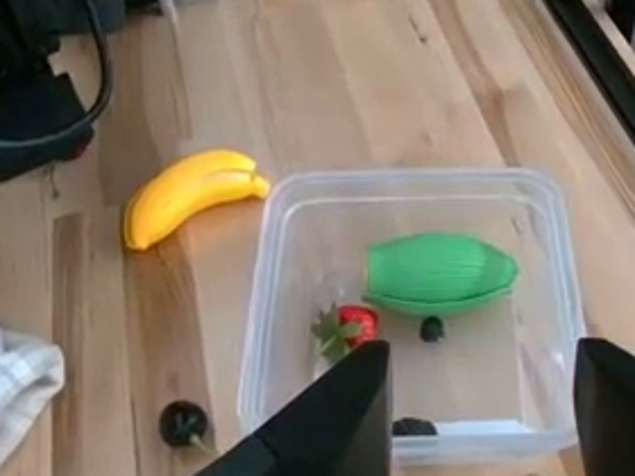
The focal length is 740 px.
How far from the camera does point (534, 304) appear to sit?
17.19 inches

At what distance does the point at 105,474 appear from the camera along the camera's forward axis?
414 millimetres

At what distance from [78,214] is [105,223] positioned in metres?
0.023

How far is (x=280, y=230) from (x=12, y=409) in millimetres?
175

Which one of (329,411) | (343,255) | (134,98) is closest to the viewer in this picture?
(329,411)

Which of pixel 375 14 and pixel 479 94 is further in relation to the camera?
pixel 375 14

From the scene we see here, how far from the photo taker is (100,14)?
0.482 metres

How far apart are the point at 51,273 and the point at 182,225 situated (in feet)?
0.284

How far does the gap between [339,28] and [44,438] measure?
14.93 inches

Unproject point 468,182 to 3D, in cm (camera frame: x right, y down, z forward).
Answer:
(9.0, -3.3, 42.7)

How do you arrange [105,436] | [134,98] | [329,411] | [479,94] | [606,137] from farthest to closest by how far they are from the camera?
[134,98] > [479,94] > [606,137] > [105,436] > [329,411]

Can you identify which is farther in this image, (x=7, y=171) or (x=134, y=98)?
(x=134, y=98)

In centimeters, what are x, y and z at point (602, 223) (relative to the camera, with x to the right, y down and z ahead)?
(18.9, -1.0, 46.8)

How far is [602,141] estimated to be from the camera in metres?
0.509

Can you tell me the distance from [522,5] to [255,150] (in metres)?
0.264

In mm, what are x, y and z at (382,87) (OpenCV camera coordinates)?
(52, -116, 567)

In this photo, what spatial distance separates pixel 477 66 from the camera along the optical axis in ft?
1.870

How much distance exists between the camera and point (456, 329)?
17.13 inches

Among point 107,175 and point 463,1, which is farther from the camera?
point 463,1

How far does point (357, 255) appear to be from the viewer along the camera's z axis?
1.562 feet

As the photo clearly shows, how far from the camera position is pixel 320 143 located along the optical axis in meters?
0.538

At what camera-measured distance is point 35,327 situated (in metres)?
0.475

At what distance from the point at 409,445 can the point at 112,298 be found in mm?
224
